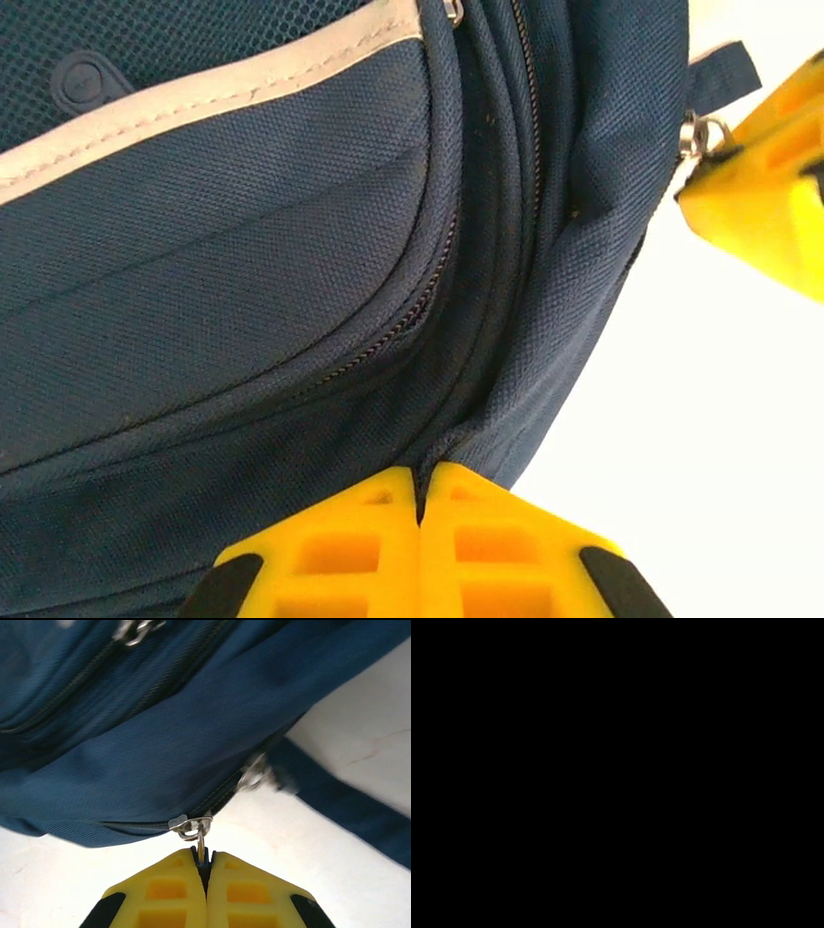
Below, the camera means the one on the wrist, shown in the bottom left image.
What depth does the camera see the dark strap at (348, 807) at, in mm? approx. 143 millimeters
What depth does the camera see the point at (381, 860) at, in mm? approx. 140 millimeters
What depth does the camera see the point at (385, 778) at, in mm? approx. 139 millimeters
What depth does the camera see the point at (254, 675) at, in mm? approx. 82 millimeters
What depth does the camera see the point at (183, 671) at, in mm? approx. 86 millimeters
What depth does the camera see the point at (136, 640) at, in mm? approx. 82 millimeters
